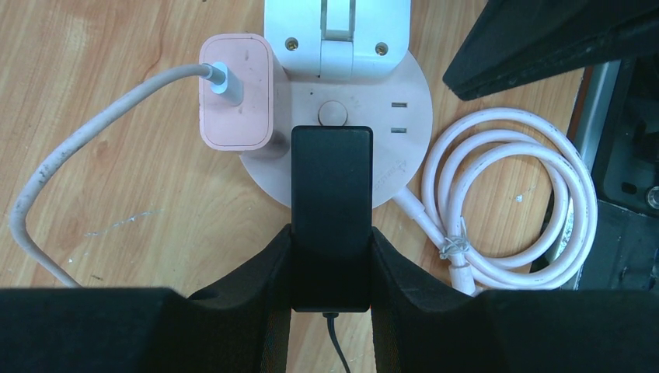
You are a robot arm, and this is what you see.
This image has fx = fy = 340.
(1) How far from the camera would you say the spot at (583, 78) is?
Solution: 21.1 cm
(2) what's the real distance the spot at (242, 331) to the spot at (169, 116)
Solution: 16.4 cm
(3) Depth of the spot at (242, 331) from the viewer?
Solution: 6.1 cm
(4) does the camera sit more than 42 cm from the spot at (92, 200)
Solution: no
